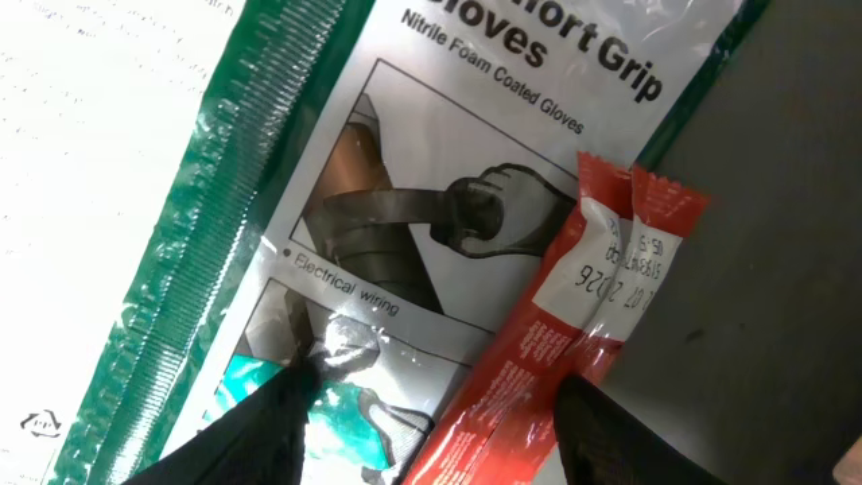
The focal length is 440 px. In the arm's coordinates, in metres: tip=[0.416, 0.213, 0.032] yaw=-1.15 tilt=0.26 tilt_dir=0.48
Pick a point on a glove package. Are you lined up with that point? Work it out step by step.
Glove package: at (372, 202)
Spot straight below the gripper: (430, 393)
Gap right in the picture ≈ -0.012 m
Gap up in the picture ≈ 0.042 m
Picture right, in the arm's axes = (cos(yaw), sin(yaw)) = (cos(-1.15), sin(-1.15)) = (0.408, -0.913)
Picture up, in the arm's axes = (-sin(yaw), cos(yaw)) = (0.913, 0.408)
Move = gap right · picture right + gap up · picture up = -0.012 · (0.408, -0.913) + 0.042 · (0.913, 0.408) = (0.033, 0.028) m
New position = tip + move = (0.416, 0.213) + (0.033, 0.028) = (0.449, 0.241) m
Distance to move = √(0.033² + 0.028²) = 0.043 m
Lined up (within 0.02 m)? 0.043 ≥ 0.02, so no
